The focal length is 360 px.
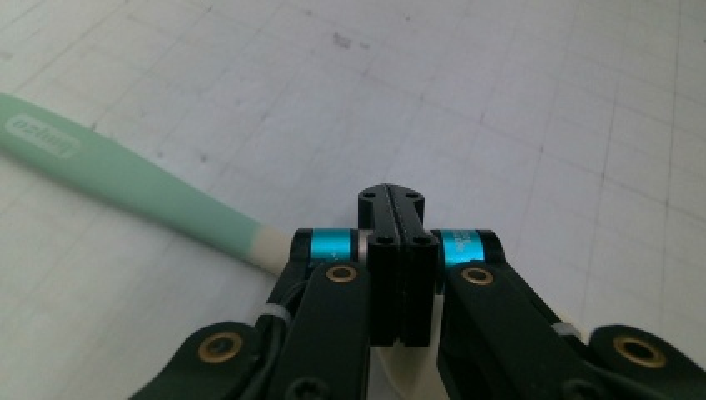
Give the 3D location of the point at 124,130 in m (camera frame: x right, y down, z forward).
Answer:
(-0.077, -0.023, 0.120)

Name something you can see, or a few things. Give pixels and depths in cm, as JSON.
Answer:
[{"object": "green handle", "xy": [125, 175], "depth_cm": 11.3}]

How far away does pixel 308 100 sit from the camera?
133 mm

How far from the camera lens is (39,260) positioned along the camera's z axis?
3.93 inches

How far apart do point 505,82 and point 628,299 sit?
0.294 feet

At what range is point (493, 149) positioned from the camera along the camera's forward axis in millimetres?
132

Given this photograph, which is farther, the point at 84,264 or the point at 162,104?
the point at 162,104

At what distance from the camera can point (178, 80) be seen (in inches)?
5.17

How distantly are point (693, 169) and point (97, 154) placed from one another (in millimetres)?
214

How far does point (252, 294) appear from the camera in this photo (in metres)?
0.100

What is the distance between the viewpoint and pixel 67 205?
0.107 meters

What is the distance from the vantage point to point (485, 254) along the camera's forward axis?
76 mm

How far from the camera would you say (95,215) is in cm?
10.7

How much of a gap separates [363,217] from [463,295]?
0.037m

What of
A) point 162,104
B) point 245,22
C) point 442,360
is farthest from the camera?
point 245,22

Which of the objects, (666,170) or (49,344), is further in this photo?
(666,170)

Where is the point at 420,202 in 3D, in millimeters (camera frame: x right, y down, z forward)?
(17, 1, 92)

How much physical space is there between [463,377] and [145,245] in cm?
9.1
